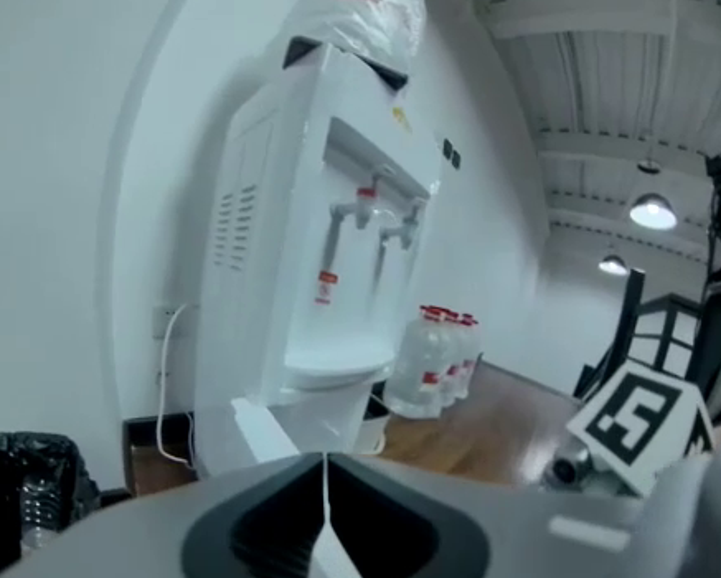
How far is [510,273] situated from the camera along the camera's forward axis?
238.0 cm

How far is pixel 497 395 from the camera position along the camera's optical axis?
5.614 ft

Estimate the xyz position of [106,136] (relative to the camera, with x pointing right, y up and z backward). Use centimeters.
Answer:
(-30.6, 22.0, -19.9)

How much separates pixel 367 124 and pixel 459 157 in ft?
4.31

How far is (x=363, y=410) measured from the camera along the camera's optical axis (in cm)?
50.2

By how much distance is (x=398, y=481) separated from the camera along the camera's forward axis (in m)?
0.07

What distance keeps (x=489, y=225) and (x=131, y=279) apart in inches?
80.58

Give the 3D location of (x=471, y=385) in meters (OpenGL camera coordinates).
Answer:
(0.854, -0.692, -1.760)

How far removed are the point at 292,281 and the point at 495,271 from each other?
85.89 inches

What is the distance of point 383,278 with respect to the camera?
0.43m

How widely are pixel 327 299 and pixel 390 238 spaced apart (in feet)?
0.53

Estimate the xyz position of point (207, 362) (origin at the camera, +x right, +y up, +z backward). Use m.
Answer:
(-0.268, -0.125, -0.368)

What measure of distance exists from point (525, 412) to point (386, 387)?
117.7 cm

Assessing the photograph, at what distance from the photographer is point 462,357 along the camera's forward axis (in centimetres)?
132.2

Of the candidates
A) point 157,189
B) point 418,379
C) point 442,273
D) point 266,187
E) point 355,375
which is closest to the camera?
point 266,187

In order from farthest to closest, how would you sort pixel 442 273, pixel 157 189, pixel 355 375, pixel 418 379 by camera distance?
pixel 442 273 > pixel 418 379 > pixel 157 189 > pixel 355 375

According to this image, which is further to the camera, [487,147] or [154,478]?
[487,147]

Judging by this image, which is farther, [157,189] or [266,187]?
[157,189]

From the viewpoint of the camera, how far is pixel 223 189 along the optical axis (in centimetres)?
37.5

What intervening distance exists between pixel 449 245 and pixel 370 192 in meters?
1.24

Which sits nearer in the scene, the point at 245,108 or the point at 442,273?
the point at 245,108

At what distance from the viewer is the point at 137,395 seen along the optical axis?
43.4cm

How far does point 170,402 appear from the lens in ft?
1.64
